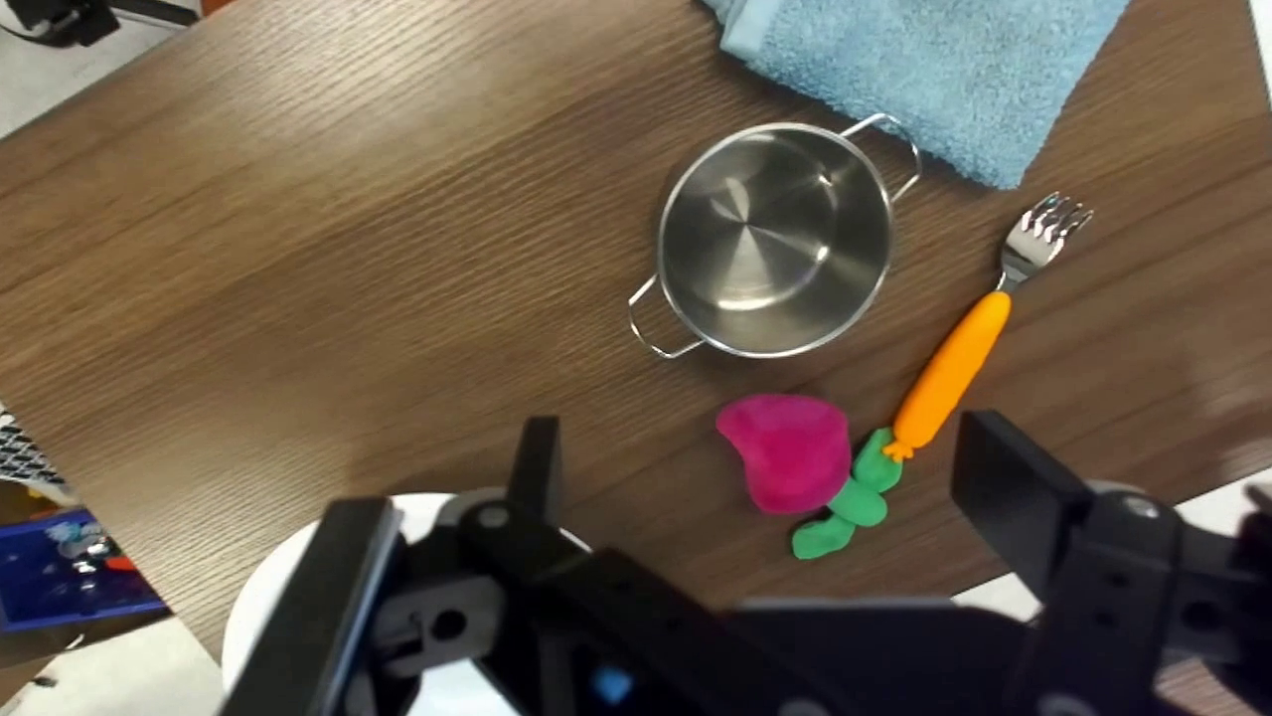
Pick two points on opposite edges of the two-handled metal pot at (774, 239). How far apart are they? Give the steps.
Real span ≈ 10.7 cm
Edges: (668, 196), (883, 276)
Span in the image = √((883 - 668)² + (276 - 196)²) = 229 px
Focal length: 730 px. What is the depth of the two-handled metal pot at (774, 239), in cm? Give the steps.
Depth = focal length · real span / span in the image = 730 · 10.7 / 229 = 34.1 cm
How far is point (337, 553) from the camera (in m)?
0.102
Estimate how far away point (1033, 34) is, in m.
0.332
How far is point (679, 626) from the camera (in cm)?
8.4
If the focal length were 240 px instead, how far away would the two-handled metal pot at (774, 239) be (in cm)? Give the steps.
Depth = focal length · real span / span in the image = 240 · 10.7 / 229 = 11.2 cm
